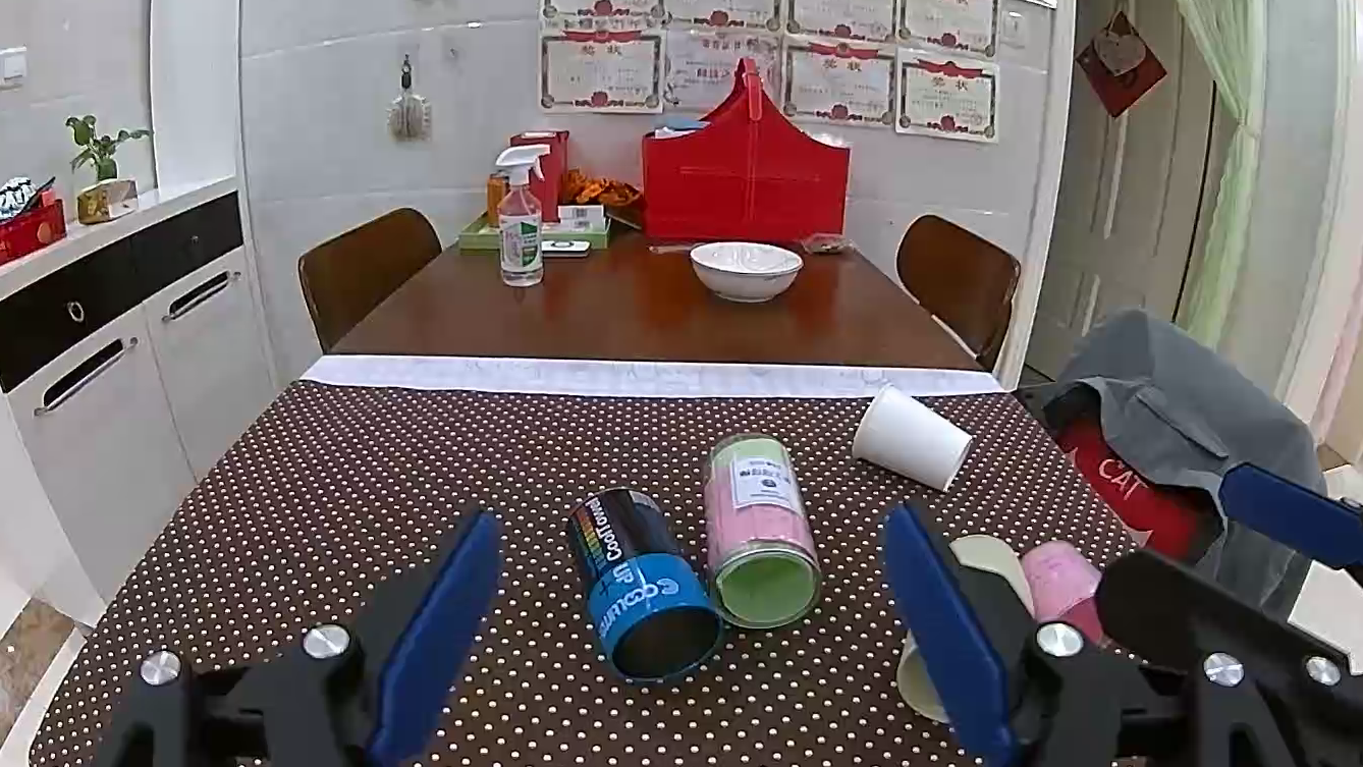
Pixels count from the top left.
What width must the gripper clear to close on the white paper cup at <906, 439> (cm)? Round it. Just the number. 6
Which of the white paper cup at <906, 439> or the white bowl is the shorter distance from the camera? white paper cup
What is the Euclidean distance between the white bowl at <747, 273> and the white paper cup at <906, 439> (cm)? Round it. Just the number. 43
